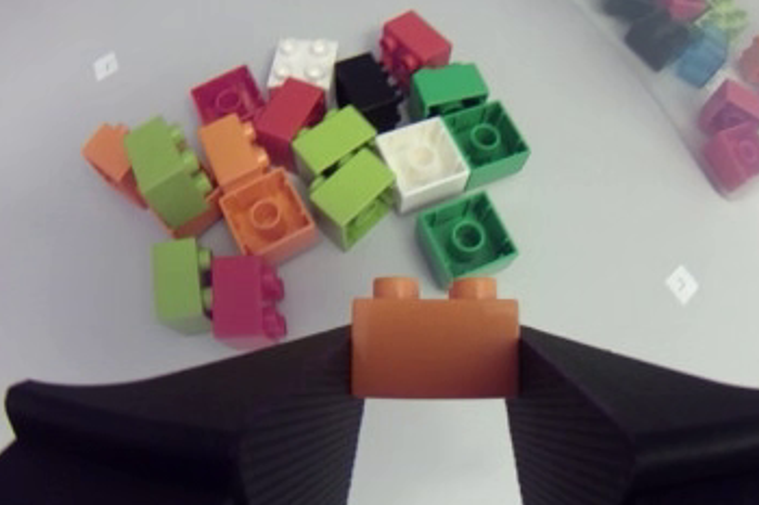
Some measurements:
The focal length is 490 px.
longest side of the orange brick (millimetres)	32
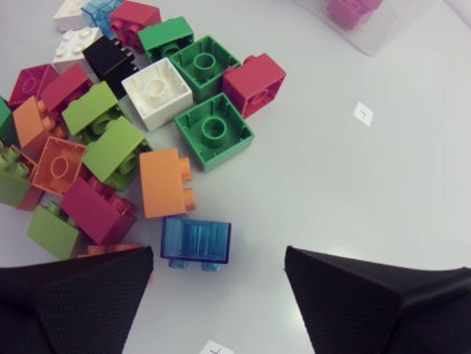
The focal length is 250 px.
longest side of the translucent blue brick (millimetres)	31
